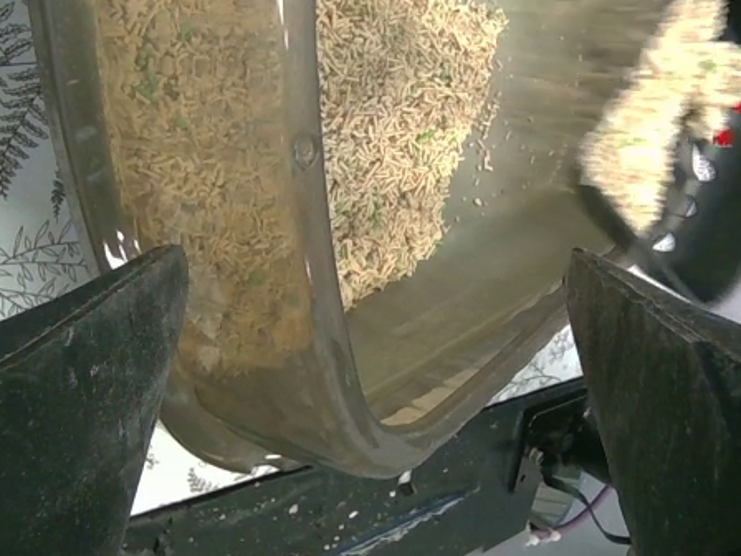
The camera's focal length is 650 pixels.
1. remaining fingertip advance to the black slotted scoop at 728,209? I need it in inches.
Approx. 2.5 inches.
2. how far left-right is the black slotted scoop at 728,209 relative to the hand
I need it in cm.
Right 12.8 centimeters.
